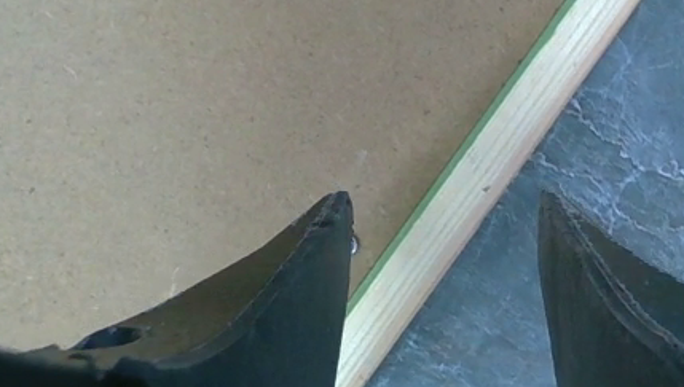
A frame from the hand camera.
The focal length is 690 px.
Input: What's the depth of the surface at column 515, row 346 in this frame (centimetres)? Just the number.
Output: 21.2
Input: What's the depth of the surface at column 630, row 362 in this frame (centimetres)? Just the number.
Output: 7.1
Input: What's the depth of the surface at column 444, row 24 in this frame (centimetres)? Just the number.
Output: 18.8
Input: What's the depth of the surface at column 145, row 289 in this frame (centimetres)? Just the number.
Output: 19.7
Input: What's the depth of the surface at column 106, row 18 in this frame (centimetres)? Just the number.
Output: 18.4
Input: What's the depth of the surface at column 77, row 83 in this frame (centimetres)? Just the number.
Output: 18.7
